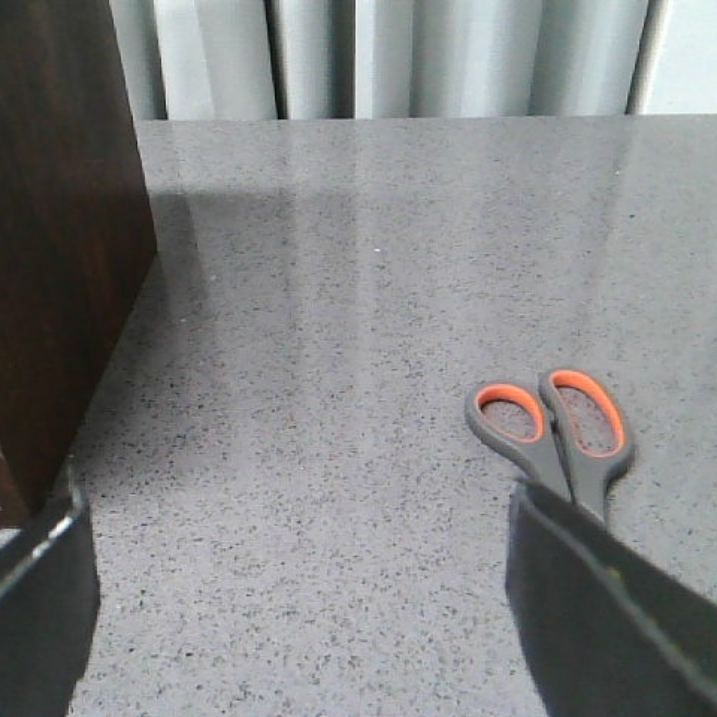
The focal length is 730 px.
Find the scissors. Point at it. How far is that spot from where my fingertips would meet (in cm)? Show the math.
Where the fingertips would meet: at (305, 541), depth ≈ 11.7 cm
Scissors: at (553, 456), depth ≈ 34.7 cm
Forward = object depth - fingertip depth = 34.7 - 11.7 = 23.0 cm
Right of the fingertips ≈ 11.8 cm
Down from the fingertips ≈ 2.2 cm
Distance = sqrt(forward^2 + right^2 + down^2) = sqrt(23.0^2 + 11.8^2 + 2.2^2) = 25.9 cm
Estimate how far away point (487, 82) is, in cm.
68.1
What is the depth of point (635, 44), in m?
0.66
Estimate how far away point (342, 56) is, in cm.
69.3
